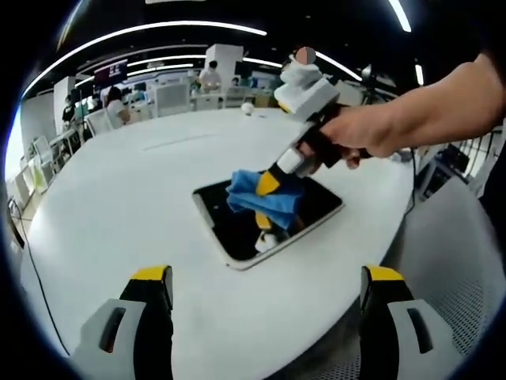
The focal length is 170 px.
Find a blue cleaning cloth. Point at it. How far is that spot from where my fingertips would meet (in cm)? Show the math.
Where the fingertips would meet: at (258, 258), depth ≈ 12.4 cm
Blue cleaning cloth: at (278, 205), depth ≈ 24.2 cm
Ahead = object depth - fingertip depth = 24.2 - 12.4 = 11.8 cm
Right of the fingertips ≈ 2.6 cm
Down from the fingertips ≈ -3.4 cm
Distance = sqrt(ahead^2 + right^2 + down^2) = sqrt(11.8^2 + 2.6^2 + (-3.4)^2) = 12.6 cm
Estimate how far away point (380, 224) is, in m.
0.25
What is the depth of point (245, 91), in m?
2.91
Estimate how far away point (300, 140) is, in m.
0.19
